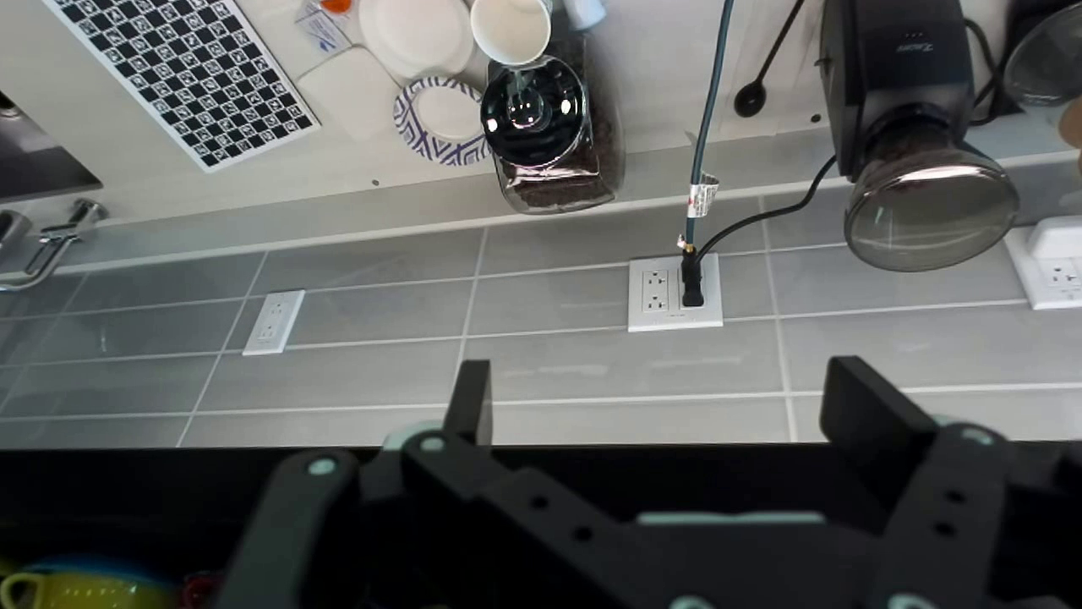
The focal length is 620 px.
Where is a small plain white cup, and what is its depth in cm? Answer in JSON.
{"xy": [520, 41], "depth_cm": 69.5}
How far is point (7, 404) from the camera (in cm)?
102.4
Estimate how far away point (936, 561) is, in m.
0.076
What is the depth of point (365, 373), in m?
0.859
